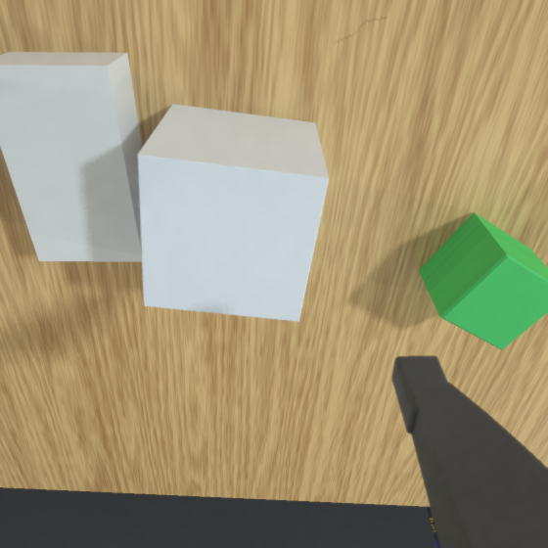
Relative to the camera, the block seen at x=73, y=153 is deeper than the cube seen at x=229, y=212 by 0.023 m.
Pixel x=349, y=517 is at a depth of 0.602 m.
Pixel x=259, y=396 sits 0.289 m from the camera.
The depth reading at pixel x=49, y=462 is 0.329 m.
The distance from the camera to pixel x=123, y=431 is 0.309 m.
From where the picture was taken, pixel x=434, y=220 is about 0.219 m away.
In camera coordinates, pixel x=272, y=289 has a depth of 0.168 m.
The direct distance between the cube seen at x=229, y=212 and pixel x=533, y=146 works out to 0.140 m.
